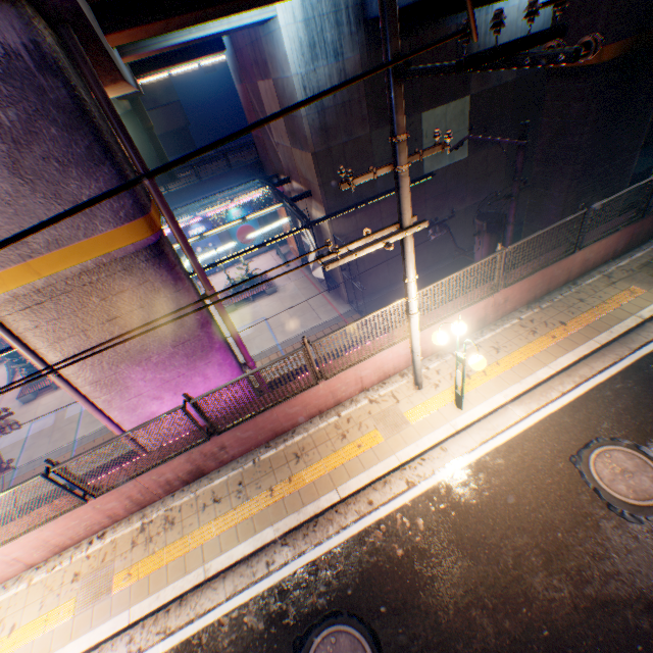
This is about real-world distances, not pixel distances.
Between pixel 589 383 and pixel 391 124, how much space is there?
692 cm

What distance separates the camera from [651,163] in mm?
25656

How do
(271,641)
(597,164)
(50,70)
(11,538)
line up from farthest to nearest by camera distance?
(597,164) > (11,538) > (271,641) > (50,70)

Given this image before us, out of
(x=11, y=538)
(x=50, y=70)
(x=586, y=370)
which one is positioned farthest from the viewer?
(x=586, y=370)

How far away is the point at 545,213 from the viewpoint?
35.1ft

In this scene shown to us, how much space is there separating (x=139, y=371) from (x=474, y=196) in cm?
2119

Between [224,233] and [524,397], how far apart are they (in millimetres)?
25626

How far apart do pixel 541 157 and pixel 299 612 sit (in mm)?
13020

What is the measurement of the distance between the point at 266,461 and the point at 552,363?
6.90 m

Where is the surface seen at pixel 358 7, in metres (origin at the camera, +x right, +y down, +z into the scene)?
(1.30, -12.85, 13.16)

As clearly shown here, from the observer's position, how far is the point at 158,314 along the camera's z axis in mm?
6703

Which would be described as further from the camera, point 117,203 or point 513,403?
point 513,403

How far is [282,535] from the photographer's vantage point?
6184 millimetres

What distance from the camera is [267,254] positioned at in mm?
29312

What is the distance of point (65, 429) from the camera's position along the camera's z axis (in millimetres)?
18406

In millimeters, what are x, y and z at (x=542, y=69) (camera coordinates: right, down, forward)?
(11845, -14085, 17922)

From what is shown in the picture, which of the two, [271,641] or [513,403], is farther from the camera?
[513,403]

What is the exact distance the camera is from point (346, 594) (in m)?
5.41

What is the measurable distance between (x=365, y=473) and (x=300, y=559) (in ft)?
6.26

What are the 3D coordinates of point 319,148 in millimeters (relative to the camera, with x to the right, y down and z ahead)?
(-312, -8388, 15383)

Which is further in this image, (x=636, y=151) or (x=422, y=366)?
(x=636, y=151)

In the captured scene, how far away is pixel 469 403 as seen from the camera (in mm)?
7246

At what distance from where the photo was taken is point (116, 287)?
6105mm
